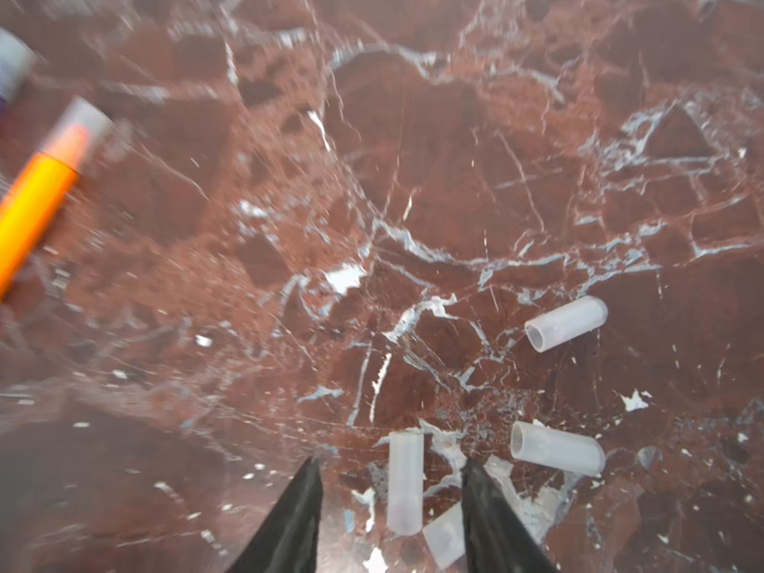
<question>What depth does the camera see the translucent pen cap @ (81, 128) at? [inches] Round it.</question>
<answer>7 inches.</answer>
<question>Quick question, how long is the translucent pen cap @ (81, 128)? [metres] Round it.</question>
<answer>0.04 metres.</answer>
